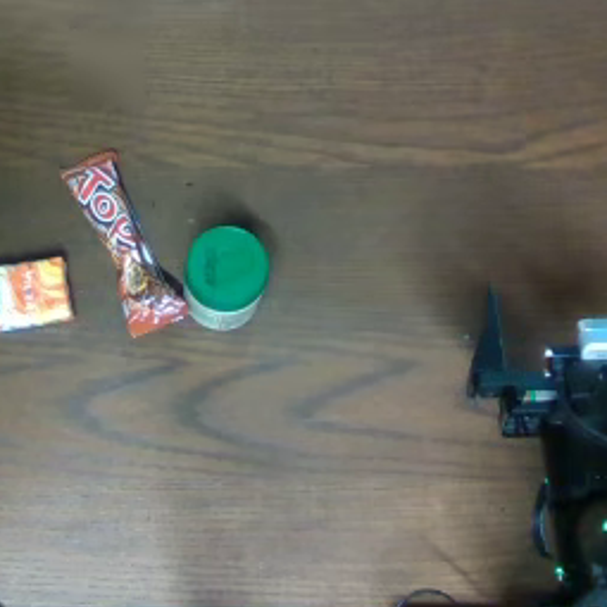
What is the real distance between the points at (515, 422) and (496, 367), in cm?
4.3
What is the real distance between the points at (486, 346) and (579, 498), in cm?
11.0
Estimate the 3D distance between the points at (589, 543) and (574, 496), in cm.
4.7
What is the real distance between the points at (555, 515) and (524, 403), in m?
0.072
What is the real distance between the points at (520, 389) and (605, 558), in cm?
11.9
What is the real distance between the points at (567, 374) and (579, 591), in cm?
13.4
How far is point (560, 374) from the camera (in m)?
0.700
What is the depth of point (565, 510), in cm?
68.0
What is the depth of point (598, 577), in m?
0.640
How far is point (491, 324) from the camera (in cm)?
73.6
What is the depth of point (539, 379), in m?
0.701
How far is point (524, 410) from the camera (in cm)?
69.7
